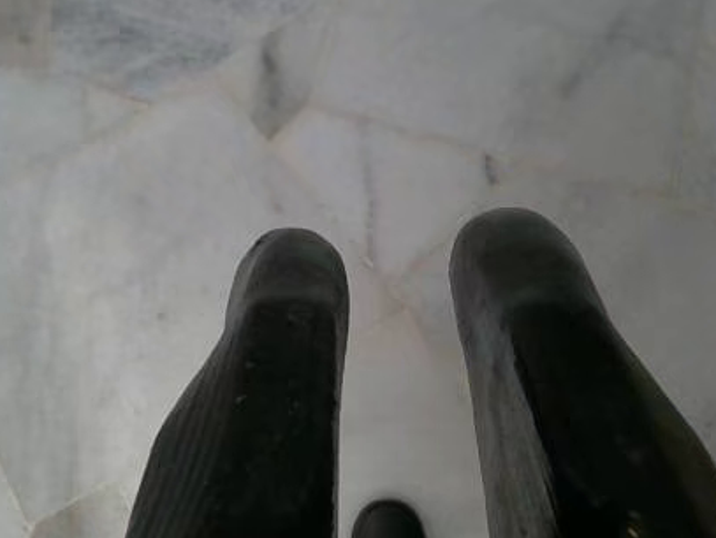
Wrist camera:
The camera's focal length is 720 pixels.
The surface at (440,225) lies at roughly 70.9 centimetres from the camera.
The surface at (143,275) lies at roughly 70.2 centimetres from the camera.
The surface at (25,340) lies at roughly 69.3 centimetres from the camera.
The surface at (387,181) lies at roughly 71.7 centimetres from the camera.
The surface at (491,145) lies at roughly 72.5 centimetres from the camera.
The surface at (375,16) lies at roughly 75.1 centimetres from the camera.
